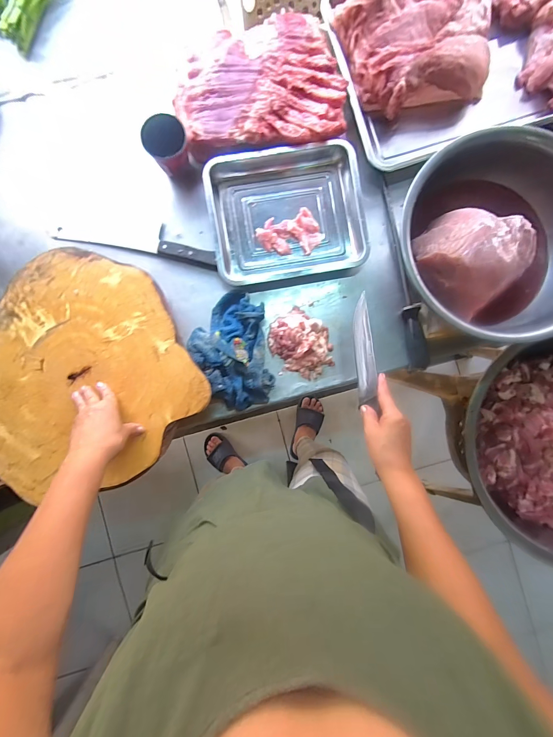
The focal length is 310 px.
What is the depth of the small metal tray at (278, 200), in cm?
65.1
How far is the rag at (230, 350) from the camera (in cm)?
62.3
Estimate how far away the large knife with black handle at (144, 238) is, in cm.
64.9
